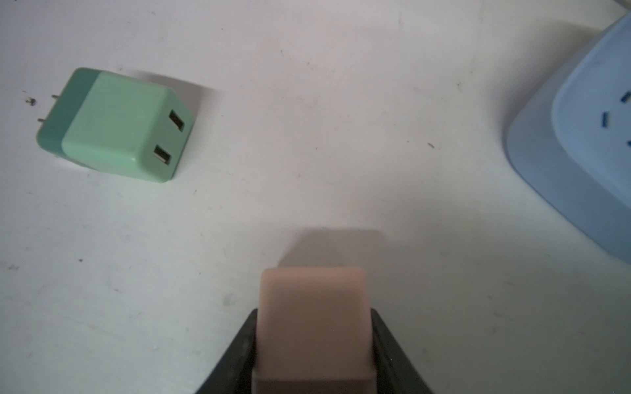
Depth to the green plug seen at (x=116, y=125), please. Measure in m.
roughly 0.096 m
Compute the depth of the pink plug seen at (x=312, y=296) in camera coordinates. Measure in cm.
roughly 8.0 cm
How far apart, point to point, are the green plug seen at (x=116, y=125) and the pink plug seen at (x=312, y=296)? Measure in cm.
roughly 10.7 cm
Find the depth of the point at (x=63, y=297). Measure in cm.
roughly 10.0 cm
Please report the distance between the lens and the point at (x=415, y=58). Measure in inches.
roughly 5.5 in
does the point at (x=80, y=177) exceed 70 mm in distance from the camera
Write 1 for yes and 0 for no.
1
